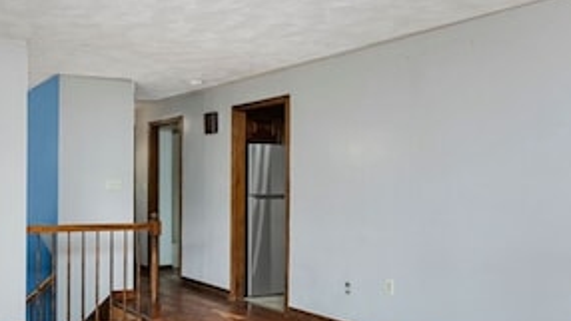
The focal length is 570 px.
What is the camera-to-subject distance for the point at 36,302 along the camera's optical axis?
5.10 meters

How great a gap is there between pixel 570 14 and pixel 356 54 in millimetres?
1505

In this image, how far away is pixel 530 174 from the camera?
3736 millimetres

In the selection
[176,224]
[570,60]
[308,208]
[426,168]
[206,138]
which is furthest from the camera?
[176,224]

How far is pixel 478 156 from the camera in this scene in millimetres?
3976

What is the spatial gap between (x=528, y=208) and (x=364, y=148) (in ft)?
4.21

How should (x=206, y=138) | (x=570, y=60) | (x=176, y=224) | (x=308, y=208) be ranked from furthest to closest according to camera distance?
(x=176, y=224) > (x=206, y=138) > (x=308, y=208) > (x=570, y=60)

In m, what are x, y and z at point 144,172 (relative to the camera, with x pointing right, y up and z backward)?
(-1.96, -0.17, -7.67)

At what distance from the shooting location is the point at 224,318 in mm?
5005

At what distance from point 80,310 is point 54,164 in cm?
150

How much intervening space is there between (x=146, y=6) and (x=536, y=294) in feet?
9.18

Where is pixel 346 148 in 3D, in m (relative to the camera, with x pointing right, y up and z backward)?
(0.43, 0.08, -4.80)

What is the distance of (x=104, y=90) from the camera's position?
5503 millimetres

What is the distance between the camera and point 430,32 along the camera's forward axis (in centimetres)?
424

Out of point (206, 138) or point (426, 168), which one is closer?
point (426, 168)

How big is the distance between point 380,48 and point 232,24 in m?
1.26

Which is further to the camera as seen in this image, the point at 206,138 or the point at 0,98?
the point at 206,138

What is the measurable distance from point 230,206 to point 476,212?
261 centimetres

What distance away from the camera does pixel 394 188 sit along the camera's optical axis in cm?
445

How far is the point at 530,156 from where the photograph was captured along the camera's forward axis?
3.74 metres

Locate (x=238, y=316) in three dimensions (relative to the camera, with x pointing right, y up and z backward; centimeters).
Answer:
(-44, -141, -512)

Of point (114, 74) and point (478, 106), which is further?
point (114, 74)

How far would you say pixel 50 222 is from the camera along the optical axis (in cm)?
531
